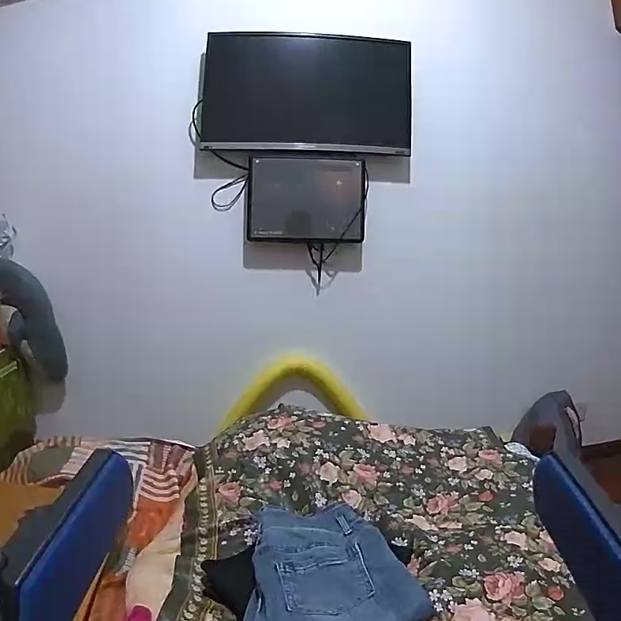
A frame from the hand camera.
is a 83 cm opening between the fingers too small for the smaller screen? No.
If you start at the smaller screen and move toward the black garment at (230, 577) in the picture, do you go down or up? down
To be placed on the wall TV, does the black garment at (230, 577) have to go down or up in the frame? up
When the black garment at (230, 577) is moved over to the wall TV, does it end up farther from the camera or closer to it? farther
The black garment at (230, 577) is where the smaller screen needs to go. Does it have to move closer to the camera or farther from the camera? closer
